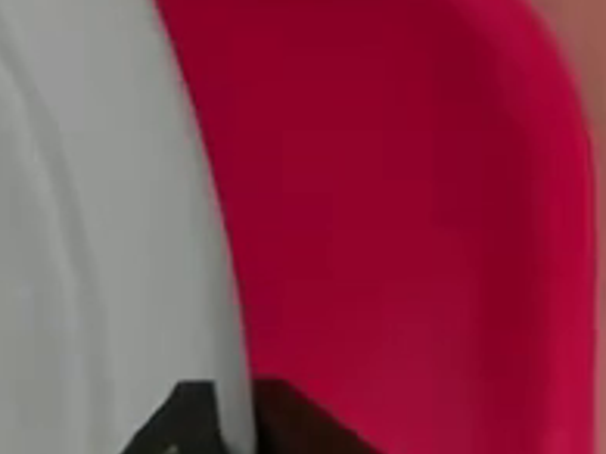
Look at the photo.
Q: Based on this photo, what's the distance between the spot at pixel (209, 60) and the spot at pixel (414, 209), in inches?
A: Around 2.1 in, point to point.
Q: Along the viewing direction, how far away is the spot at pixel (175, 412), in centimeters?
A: Roughly 9.1 cm from the viewpoint.
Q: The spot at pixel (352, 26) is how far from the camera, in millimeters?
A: The spot at pixel (352, 26) sits about 208 mm away.
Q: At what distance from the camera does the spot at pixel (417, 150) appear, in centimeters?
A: Close to 21.1 cm.
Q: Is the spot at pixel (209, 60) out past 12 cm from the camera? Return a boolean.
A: True
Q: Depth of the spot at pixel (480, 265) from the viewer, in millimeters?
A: The camera is 209 mm from the spot at pixel (480, 265).
